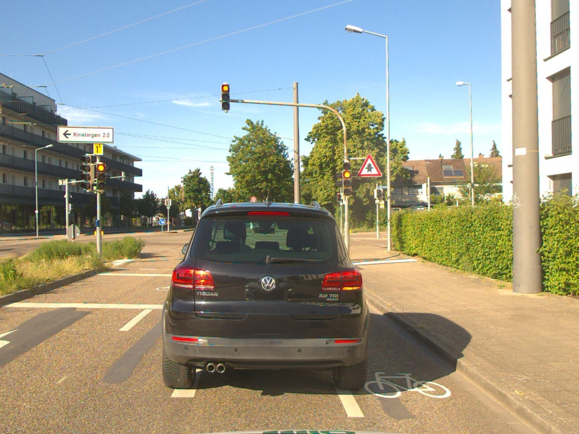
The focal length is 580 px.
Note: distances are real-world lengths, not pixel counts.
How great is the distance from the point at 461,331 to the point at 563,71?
41.5 feet

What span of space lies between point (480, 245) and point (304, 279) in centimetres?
1027

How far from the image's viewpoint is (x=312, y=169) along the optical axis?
51.9 m

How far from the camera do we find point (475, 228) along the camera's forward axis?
47.0ft

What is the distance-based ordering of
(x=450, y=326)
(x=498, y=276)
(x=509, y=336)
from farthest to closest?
(x=498, y=276) → (x=450, y=326) → (x=509, y=336)

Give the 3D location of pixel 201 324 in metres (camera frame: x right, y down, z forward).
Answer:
(-0.70, 0.81, 4.63)

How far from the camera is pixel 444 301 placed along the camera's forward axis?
10.1m

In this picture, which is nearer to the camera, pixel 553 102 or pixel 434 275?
pixel 434 275

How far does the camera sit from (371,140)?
50.7m

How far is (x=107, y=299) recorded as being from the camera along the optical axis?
10.8 meters

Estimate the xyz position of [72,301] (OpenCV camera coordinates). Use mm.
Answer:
(-3937, 1456, 10522)

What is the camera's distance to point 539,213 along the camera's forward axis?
10851mm

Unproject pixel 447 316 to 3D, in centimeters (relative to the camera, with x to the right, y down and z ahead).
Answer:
(229, 138, 857)

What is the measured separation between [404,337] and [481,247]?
23.1ft

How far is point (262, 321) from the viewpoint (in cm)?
466

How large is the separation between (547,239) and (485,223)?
271cm

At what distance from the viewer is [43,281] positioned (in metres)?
11.5

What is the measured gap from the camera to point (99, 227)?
74456 mm

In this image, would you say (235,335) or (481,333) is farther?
(481,333)

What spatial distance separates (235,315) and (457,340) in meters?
3.48

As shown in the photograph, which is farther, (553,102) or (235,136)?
(235,136)

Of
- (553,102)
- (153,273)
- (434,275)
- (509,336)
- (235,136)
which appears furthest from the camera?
(235,136)

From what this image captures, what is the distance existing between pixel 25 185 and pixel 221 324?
6911 cm
